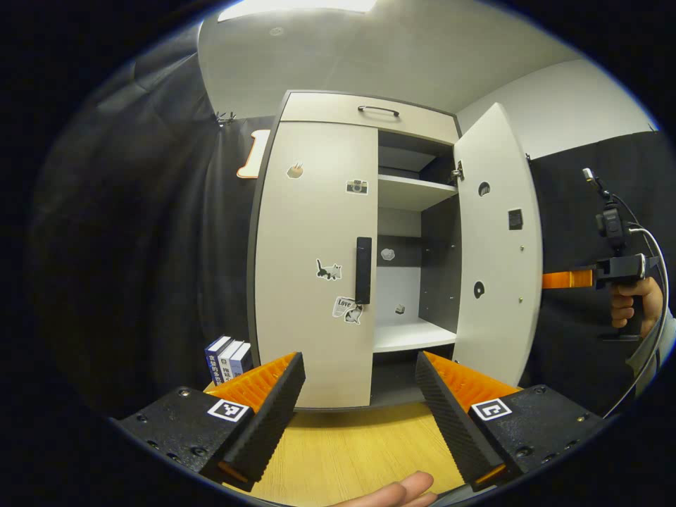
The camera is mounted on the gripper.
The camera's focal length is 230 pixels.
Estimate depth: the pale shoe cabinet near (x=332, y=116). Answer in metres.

Roughly 0.490 metres.

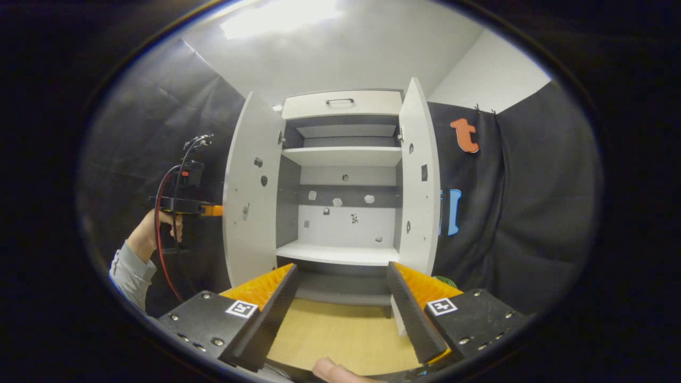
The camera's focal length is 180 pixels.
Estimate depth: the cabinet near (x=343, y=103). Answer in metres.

Roughly 0.591 metres.

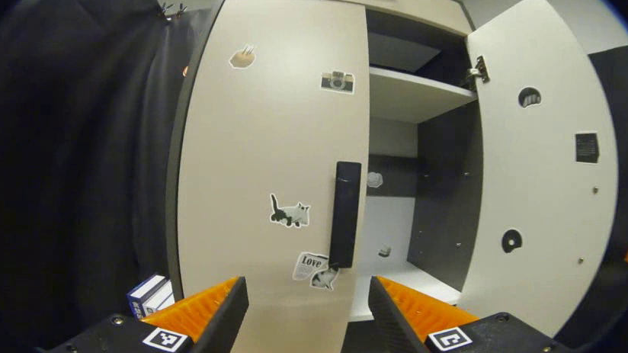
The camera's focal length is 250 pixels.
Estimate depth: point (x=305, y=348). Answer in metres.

Roughly 0.307 metres.

